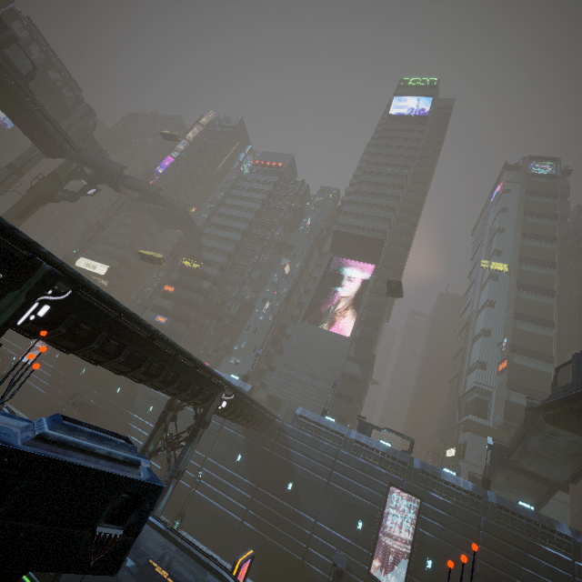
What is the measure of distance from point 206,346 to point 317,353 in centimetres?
1854

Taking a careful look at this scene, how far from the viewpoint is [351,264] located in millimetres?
71562

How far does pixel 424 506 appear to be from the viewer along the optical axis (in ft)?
80.1

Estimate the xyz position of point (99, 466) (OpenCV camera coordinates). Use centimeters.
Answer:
(-282, 259, 429)

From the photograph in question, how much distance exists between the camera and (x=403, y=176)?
2248 inches

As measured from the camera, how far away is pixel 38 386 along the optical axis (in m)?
37.8

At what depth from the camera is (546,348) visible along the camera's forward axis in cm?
4438

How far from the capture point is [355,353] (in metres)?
46.6

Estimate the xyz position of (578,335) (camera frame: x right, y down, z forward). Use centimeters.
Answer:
(5372, 823, 5431)

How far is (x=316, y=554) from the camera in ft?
79.1

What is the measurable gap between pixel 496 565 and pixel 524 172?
72.9 m

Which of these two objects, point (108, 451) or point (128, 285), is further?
point (128, 285)

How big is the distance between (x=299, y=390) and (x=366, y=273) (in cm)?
3707

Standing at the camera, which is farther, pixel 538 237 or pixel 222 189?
pixel 222 189

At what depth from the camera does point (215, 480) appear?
28312 millimetres

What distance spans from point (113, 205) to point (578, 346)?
97.0 meters

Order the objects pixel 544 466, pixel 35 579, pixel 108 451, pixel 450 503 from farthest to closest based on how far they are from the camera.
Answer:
pixel 544 466
pixel 450 503
pixel 35 579
pixel 108 451

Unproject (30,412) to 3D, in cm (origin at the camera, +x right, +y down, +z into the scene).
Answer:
(-3248, 1514, 3628)

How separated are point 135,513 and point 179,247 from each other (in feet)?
208

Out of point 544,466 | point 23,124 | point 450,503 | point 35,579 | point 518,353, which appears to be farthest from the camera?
point 518,353

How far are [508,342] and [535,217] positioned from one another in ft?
93.2

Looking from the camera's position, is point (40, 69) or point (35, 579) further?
point (40, 69)

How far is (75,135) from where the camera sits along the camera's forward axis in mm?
54906
